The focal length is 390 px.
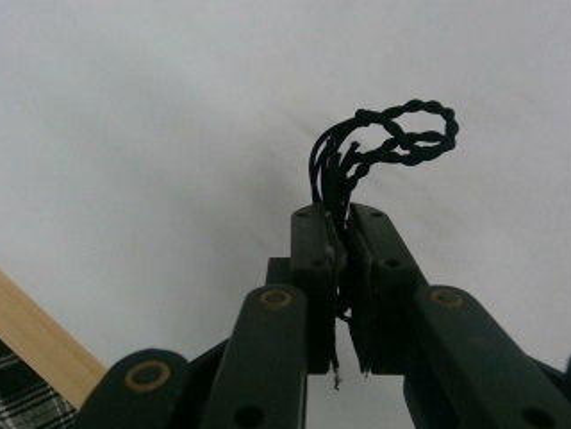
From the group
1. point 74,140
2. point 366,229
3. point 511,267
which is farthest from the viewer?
point 74,140

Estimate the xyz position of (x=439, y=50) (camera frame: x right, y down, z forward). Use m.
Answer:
(0.058, -0.061, 0.142)

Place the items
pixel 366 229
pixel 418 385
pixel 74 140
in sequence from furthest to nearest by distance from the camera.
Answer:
pixel 74 140 → pixel 366 229 → pixel 418 385

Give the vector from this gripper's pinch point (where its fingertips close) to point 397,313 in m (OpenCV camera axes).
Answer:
(0.009, 0.011, -0.035)

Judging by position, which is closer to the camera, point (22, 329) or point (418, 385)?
point (418, 385)

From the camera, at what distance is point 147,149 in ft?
0.545

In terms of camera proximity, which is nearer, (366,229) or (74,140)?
(366,229)

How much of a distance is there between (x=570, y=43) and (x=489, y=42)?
28 millimetres

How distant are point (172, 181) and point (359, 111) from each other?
0.271ft

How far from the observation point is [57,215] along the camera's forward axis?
177 mm

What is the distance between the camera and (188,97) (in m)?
0.160

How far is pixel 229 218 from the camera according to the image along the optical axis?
165mm

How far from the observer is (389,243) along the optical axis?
0.283 feet

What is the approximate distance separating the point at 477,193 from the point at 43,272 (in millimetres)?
193

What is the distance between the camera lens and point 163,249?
172mm

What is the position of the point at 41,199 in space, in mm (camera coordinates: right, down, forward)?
(-109, -7, 177)

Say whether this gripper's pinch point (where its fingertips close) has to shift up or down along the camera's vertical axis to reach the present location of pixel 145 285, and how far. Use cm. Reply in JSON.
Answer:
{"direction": "down", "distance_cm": 2.3}

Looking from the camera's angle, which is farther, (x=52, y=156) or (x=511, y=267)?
(x=52, y=156)

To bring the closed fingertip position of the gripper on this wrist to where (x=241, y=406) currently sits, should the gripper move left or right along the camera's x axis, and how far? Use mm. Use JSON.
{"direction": "left", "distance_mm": 19}

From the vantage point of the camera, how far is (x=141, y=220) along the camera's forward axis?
17.2cm

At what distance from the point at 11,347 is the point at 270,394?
0.612ft

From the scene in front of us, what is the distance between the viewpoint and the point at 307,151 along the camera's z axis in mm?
156

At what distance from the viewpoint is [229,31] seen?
153 millimetres

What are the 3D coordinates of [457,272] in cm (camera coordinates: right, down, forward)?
(7.0, 2.3, 15.4)

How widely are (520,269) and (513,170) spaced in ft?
0.129

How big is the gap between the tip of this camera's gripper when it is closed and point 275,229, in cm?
5.4
